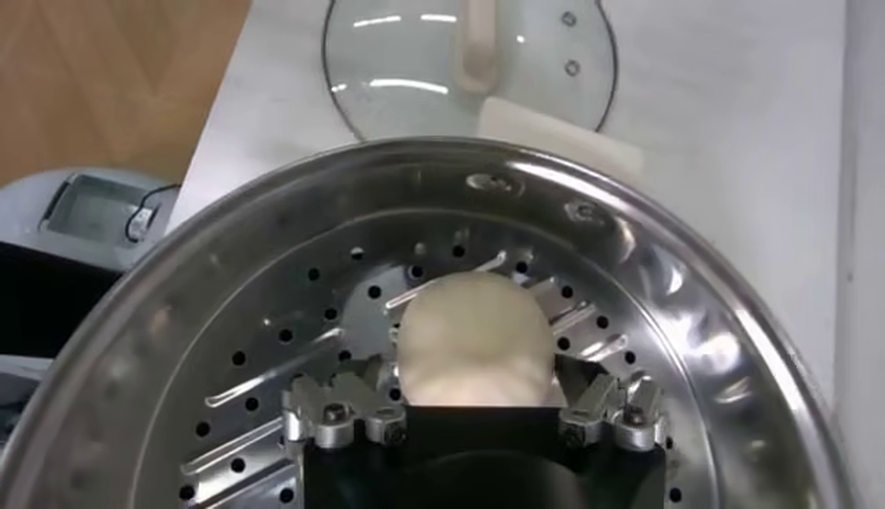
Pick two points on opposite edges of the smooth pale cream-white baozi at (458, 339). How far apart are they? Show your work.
Actual size ≈ 8.3 cm
Opposite edges: (397, 339), (553, 339)
Size in pixels = 553 − 397 = 156 px
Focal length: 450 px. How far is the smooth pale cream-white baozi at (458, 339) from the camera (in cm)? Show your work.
Distance = focal length × actual size ÷ size in pixels = 450 × 8.3 ÷ 156 = 23.9 cm
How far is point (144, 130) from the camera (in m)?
1.168
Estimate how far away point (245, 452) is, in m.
0.219
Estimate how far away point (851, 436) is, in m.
0.379
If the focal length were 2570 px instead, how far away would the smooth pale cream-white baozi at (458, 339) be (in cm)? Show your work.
Distance = focal length × actual size ÷ size in pixels = 2570 × 8.3 ÷ 156 = 136.7 cm
